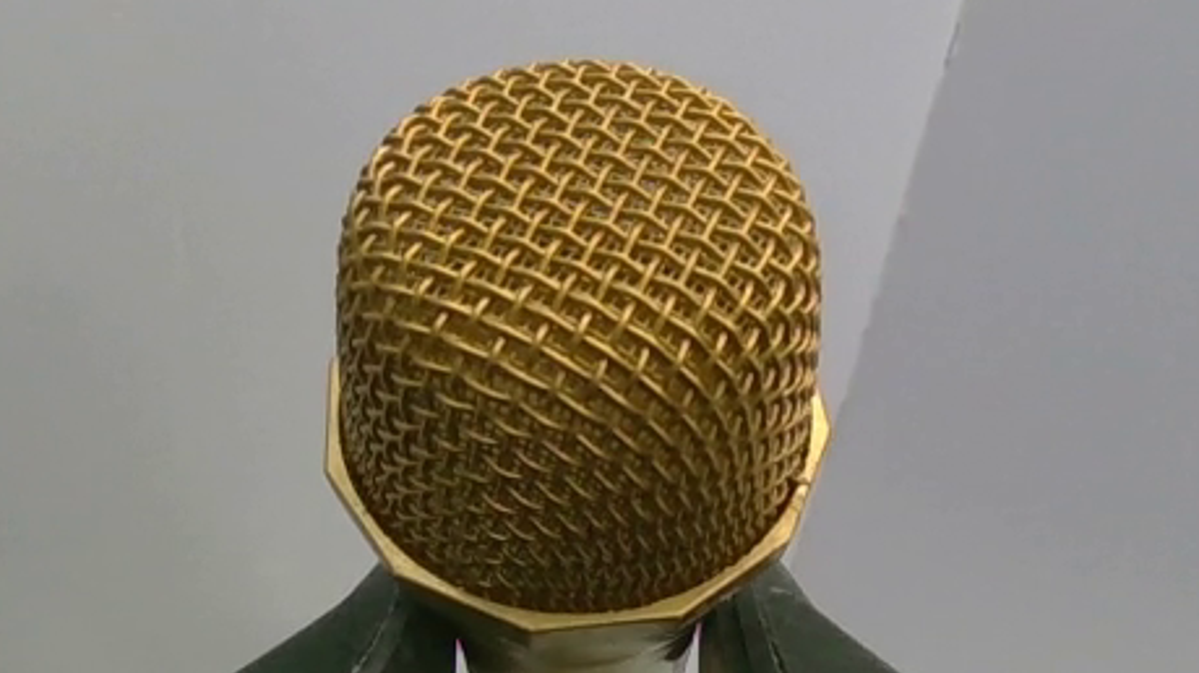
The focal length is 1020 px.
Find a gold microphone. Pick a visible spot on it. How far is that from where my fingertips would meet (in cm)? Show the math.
Where the fingertips would meet: at (596, 551), depth ≈ 14.9 cm
Gold microphone: at (577, 429), depth ≈ 7.9 cm
Ahead = object depth - fingertip depth = 7.9 - 14.9 = -7.0 cm
Right of the fingertips ≈ 0.2 cm
Down from the fingertips ≈ -1.8 cm
Distance = √(ahead² + right² + down²) = √((-7.0)² + 0.2² + (-1.8)²) = 7.2 cm
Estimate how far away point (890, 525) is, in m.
0.680
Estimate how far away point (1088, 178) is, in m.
0.560
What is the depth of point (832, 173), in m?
0.543
